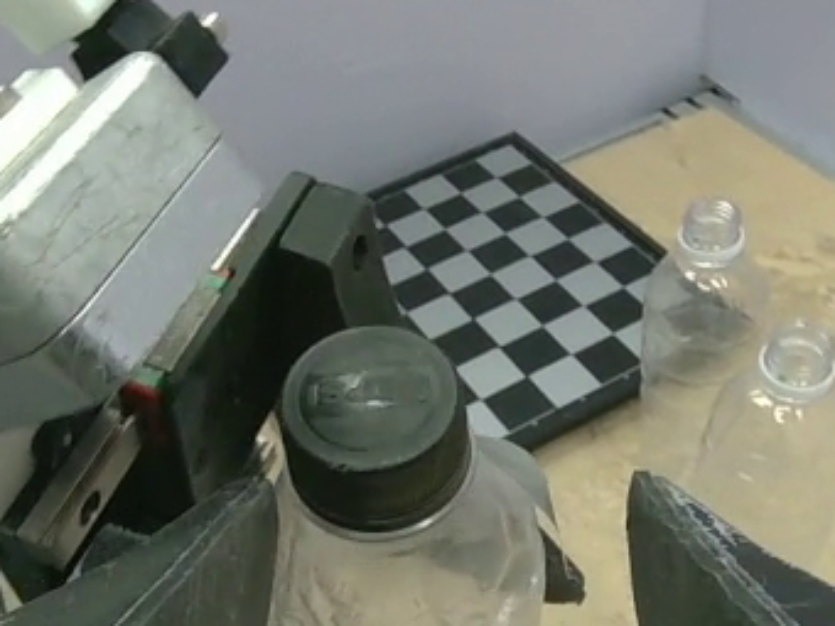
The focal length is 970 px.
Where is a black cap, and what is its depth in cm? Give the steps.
Location: (374, 425)
Endpoints: (354, 329), (394, 528)
Apparent span = sqrt((394 - 354)^2 + (528 - 329)^2) = 203 px
Real span: about 3.3 cm
Depth = focal length * real span / apparent span = 970 * 3.3 / 203 = 15.8 cm
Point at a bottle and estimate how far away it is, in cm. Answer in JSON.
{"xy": [413, 556], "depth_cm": 16.2}
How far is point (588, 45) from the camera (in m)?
0.87
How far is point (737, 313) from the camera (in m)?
0.48
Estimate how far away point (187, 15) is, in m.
0.13
